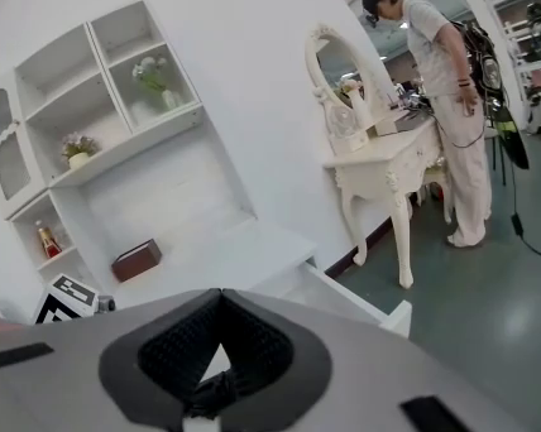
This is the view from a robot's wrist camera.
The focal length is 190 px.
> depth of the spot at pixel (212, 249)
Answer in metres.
0.687 metres.
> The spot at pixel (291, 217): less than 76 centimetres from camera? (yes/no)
No.
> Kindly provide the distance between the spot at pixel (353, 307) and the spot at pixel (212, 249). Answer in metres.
0.505 metres.
